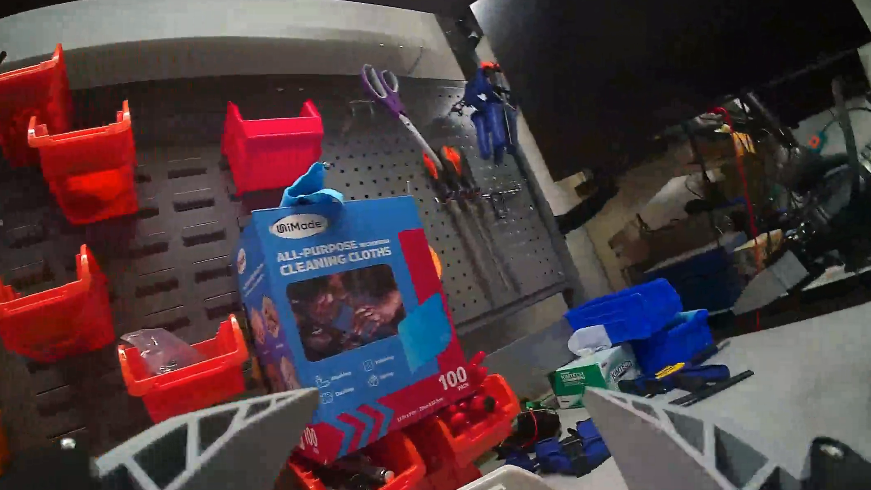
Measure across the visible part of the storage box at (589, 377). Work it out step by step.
Physical span ≈ 15.8 cm
Edges: (555, 394), (634, 356)
Span in pixels = √((634 - 555)² + (394 - 356)²) = 88 px
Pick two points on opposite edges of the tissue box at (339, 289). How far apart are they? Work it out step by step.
Physical span ≈ 23.2 cm
Edges: (312, 204), (386, 433)
Span in pixels = √((386 - 312)² + (433 - 204)²) = 241 px
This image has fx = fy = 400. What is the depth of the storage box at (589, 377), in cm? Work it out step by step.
Depth = focal length · physical span / span in pixels = 400 · 15.8 / 88 = 71.8 cm
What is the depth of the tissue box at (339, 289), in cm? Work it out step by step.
Depth = focal length · physical span / span in pixels = 400 · 23.2 / 241 = 38.5 cm
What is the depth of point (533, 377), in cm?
70.0
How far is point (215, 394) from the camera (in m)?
0.343
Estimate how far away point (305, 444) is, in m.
0.376
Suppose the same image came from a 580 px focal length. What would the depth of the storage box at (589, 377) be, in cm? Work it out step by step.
Depth = focal length · physical span / span in pixels = 580 · 15.8 / 88 = 104.1 cm
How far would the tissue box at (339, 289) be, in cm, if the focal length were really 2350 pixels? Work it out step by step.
Depth = focal length · physical span / span in pixels = 2350 · 23.2 / 241 = 226.2 cm
